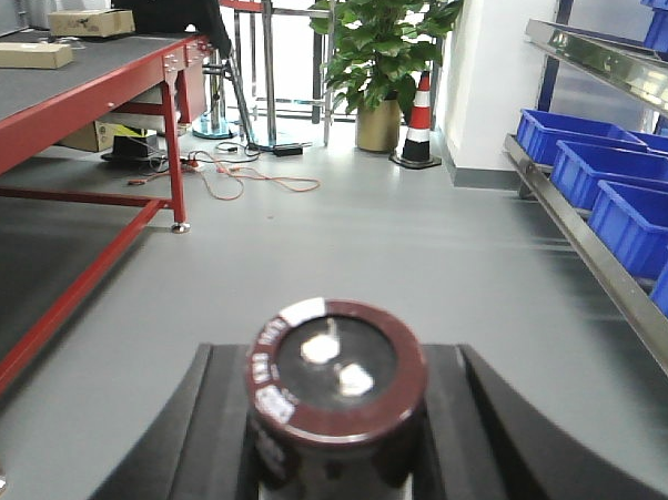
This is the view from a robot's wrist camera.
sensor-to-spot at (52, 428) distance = 146 cm.
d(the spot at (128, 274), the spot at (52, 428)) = 75 cm.
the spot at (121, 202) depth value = 238 cm.
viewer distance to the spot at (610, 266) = 160 cm.
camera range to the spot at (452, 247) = 232 cm.
